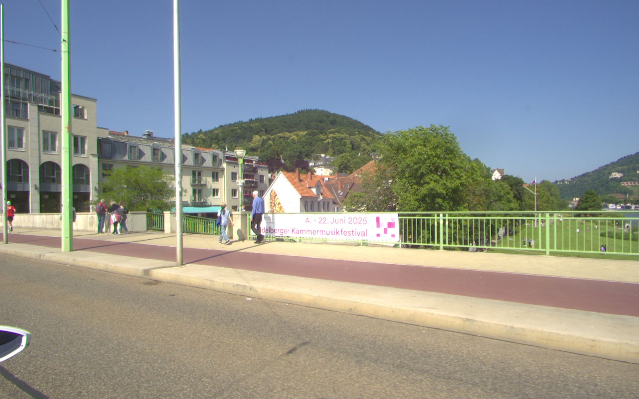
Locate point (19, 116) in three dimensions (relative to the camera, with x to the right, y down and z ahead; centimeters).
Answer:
(-3187, -903, 3462)

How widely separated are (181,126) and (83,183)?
40.7 metres

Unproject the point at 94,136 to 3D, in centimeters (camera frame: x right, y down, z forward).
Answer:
(-2790, -826, 4045)

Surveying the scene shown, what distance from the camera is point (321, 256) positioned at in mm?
8710

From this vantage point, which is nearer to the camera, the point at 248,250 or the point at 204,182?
the point at 248,250

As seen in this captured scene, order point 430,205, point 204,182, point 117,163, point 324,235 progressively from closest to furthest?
point 324,235 < point 430,205 < point 117,163 < point 204,182

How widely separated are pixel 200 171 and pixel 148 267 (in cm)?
4768

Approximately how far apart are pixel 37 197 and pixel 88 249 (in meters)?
34.2

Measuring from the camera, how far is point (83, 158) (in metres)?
39.5

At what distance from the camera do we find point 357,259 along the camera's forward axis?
811cm

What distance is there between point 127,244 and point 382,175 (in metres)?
24.7

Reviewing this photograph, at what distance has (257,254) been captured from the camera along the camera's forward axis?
361 inches

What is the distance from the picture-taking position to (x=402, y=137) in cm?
3401

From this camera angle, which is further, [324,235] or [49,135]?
[49,135]

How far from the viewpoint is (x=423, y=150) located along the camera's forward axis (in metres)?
27.8

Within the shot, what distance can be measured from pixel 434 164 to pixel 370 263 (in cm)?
2331

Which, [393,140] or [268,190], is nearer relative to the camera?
[393,140]

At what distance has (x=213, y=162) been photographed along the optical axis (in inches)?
2124

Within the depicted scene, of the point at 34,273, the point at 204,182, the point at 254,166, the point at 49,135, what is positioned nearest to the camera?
the point at 34,273

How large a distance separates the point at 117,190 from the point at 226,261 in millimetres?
34296

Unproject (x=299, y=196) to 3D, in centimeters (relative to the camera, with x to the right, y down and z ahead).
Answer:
(-318, -130, 5003)

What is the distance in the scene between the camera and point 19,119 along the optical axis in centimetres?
3468

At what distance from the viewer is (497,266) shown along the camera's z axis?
6.84m
